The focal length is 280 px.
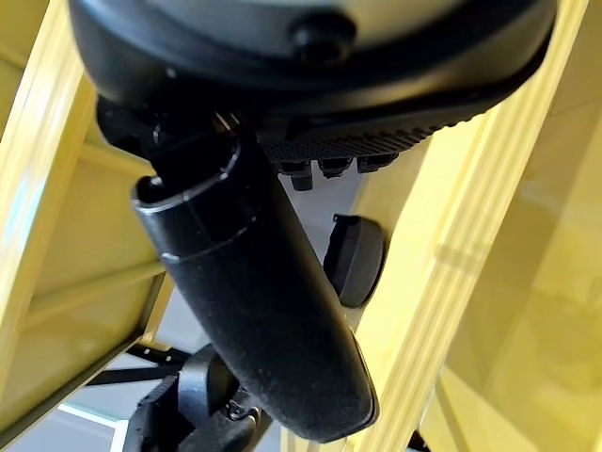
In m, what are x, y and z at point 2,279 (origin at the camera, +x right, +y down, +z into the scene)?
(-0.280, 0.044, 0.261)

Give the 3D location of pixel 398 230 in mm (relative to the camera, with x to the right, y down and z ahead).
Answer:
(124, -3, 363)

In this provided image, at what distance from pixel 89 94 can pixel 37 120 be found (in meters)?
0.050

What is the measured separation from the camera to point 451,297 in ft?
0.873

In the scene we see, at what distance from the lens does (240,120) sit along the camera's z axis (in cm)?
5.6

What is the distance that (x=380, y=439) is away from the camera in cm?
26.9

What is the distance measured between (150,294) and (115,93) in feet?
2.635

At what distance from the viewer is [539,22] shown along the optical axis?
50 millimetres

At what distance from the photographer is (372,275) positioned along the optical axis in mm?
367

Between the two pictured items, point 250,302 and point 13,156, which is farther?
point 13,156

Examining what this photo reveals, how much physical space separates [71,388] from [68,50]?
51.2 centimetres

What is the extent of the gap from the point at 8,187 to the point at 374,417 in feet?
1.155

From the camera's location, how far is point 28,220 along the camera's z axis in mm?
261

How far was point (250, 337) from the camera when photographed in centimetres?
6.2

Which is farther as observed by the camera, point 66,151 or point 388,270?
point 388,270

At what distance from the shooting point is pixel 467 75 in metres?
0.053

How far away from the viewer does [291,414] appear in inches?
2.79

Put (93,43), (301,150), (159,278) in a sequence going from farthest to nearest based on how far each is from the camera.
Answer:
(159,278), (301,150), (93,43)

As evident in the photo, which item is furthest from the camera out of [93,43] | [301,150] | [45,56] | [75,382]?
[75,382]

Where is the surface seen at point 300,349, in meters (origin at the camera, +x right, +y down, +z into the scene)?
(0.000, 0.027, 0.064)

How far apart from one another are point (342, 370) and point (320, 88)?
63mm

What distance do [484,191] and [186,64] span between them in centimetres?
28.9

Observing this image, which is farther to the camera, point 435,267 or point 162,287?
point 162,287
